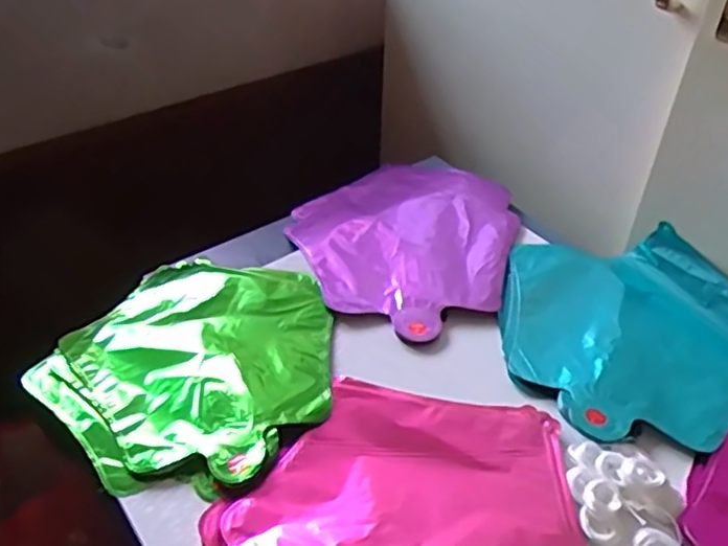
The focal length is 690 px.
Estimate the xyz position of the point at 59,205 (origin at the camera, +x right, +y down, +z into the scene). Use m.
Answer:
(-0.498, -0.111, 1.092)

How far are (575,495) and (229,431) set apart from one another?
0.848ft

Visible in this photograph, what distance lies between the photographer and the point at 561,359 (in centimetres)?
59.9

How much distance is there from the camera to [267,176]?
1.34 metres

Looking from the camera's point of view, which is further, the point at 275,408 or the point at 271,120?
the point at 271,120

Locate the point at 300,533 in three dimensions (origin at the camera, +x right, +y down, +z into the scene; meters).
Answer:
(-0.043, 0.178, 0.466)

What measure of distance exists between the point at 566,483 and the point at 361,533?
0.15 meters

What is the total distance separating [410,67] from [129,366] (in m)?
0.76

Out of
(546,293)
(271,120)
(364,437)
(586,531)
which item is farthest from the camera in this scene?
(271,120)

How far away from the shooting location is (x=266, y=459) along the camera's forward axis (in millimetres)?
510

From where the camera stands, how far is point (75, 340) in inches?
23.80

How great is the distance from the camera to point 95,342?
61.1cm

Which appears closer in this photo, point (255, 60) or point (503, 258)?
point (503, 258)

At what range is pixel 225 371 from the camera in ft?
1.85

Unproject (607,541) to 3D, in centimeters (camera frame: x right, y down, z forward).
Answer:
(16.5, 18.3, 48.0)

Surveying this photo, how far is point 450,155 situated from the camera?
1.25 meters

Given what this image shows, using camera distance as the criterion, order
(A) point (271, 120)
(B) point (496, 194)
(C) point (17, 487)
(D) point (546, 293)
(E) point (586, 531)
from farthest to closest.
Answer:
1. (A) point (271, 120)
2. (C) point (17, 487)
3. (B) point (496, 194)
4. (D) point (546, 293)
5. (E) point (586, 531)

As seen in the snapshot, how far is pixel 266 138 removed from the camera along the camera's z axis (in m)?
1.28

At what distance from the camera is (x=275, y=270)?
2.288 ft

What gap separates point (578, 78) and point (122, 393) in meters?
0.97

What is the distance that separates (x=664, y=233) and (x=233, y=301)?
16.83 inches

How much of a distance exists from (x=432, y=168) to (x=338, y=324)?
0.32m
